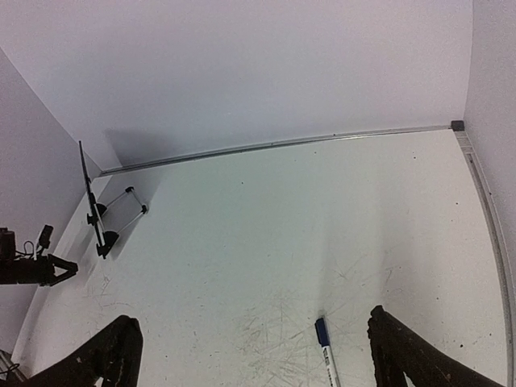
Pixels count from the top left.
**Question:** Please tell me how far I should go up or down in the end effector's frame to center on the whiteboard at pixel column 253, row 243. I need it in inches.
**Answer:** Go 8.3 inches down.

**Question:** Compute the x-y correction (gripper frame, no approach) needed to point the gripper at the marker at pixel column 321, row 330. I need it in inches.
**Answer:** It's 3.7 inches to the right and 9.5 inches down.

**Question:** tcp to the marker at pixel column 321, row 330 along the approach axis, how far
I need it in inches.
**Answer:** 6.5 inches along the approach axis.

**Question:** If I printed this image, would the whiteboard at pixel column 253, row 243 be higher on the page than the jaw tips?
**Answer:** Yes.

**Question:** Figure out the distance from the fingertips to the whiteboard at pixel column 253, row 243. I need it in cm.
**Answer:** 39.8 centimeters in a straight line.

